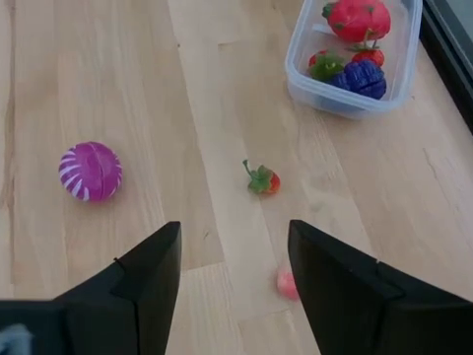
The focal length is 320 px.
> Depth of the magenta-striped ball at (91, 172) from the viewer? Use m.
0.275 m
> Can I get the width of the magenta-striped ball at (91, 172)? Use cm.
5.2 cm
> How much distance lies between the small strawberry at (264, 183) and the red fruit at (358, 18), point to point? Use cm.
21.7 cm
